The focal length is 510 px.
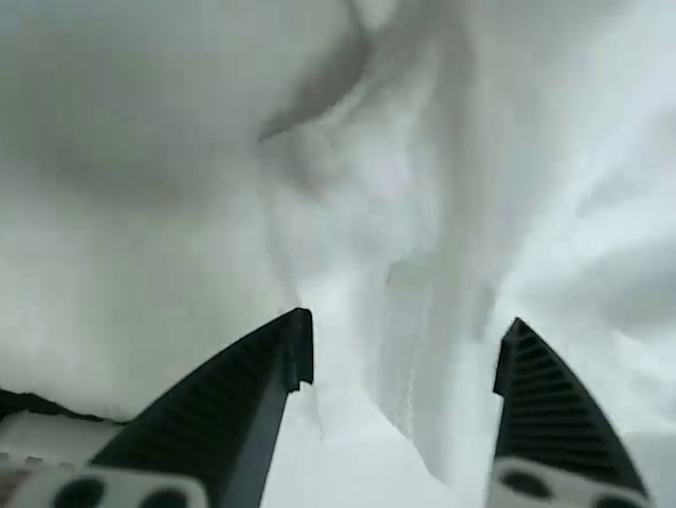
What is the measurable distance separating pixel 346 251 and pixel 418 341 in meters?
0.041

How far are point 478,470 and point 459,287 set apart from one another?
0.257ft

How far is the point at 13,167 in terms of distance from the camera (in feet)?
0.484

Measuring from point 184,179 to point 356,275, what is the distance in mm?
58

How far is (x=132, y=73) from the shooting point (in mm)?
137

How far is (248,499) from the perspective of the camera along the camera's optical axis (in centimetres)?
9.3

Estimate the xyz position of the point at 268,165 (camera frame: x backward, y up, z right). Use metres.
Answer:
(-0.146, 0.025, -0.020)

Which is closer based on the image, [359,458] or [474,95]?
[474,95]

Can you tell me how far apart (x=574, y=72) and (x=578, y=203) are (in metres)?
0.037

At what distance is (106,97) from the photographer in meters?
0.139

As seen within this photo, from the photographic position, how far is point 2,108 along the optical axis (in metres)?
0.141

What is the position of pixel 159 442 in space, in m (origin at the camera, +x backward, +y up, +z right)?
(-0.087, -0.031, -0.030)

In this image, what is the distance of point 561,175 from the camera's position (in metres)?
0.146

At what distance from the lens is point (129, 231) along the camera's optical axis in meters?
0.155

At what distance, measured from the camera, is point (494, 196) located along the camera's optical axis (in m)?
0.147

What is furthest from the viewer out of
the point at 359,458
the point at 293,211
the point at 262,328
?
the point at 359,458

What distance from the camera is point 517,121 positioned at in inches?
5.51

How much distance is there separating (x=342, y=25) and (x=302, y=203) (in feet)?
0.159

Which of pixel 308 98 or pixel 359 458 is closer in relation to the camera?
pixel 308 98

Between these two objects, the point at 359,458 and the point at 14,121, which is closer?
the point at 14,121

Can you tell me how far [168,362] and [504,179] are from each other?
0.122 meters

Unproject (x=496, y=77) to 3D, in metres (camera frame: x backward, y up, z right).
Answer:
(-0.136, 0.046, 0.042)

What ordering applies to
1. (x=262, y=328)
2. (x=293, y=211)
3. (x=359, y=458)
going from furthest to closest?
(x=359, y=458) > (x=293, y=211) > (x=262, y=328)
